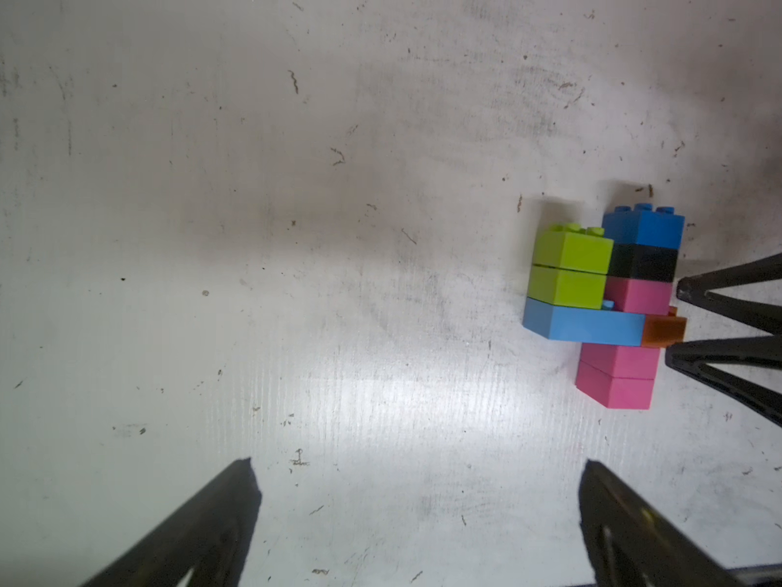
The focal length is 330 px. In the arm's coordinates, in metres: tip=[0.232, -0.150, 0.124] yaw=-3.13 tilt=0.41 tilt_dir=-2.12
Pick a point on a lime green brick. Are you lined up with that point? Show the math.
Lime green brick: pixel (574, 247)
Spot straight below the gripper: (376, 356)
Gap right in the picture ~ 0.113 m
Gap up in the picture ~ 0.064 m
Picture right, in the arm's axes = (cos(yaw), sin(yaw)) = (cos(-3.13), sin(-3.13)) = (-1.000, -0.012)
Picture up, in the arm's axes = (-sin(yaw), cos(yaw)) = (0.012, -1.000)
Move = gap right * picture right + gap up * picture up = 0.113 * (-1.000, -0.012) + 0.064 * (0.012, -1.000) = (-0.112, -0.065) m
Goal = tip + move = (0.232, -0.150) + (-0.112, -0.065) = (0.120, -0.215) m
Distance to move = sqrt((-0.112)**2 + (-0.065)**2) = 0.129 m
Lined up (within 0.02 m)? 0.129 >= 0.02, so no
